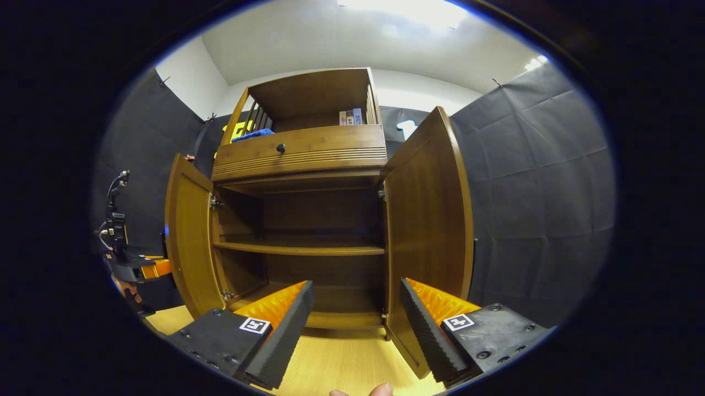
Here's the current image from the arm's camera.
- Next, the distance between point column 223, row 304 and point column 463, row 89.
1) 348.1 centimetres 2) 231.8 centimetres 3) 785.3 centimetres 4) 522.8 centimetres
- 1) 348.1 centimetres
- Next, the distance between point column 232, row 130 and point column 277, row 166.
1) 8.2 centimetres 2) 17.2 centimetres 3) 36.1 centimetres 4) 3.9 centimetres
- 3) 36.1 centimetres
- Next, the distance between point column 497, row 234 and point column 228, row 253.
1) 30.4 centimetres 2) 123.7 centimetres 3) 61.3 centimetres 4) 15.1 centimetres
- 2) 123.7 centimetres
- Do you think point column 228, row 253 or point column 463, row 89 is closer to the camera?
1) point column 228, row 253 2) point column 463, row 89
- 1) point column 228, row 253
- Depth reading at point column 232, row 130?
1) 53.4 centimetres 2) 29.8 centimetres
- 1) 53.4 centimetres
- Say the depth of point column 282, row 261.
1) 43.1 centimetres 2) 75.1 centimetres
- 2) 75.1 centimetres
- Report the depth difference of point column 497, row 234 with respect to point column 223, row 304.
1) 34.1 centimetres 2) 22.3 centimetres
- 1) 34.1 centimetres
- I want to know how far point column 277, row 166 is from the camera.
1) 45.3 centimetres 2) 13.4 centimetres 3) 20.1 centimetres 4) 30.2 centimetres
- 1) 45.3 centimetres
